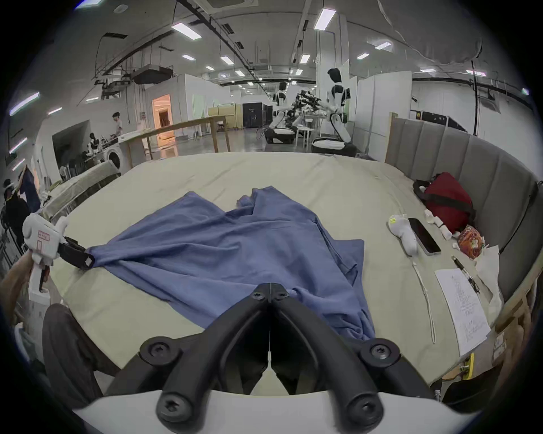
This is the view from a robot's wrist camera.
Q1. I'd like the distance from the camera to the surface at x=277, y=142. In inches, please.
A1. The camera is 136.8 in from the surface at x=277, y=142.

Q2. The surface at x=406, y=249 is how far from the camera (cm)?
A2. The depth is 26.9 cm.

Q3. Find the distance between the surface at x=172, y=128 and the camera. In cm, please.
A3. It's 154.0 cm away.

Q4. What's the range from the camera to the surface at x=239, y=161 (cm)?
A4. 80.5 cm.

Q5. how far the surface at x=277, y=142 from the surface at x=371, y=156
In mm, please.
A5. It comes to 2095 mm.

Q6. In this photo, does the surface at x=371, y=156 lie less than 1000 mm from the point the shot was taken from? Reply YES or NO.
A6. NO

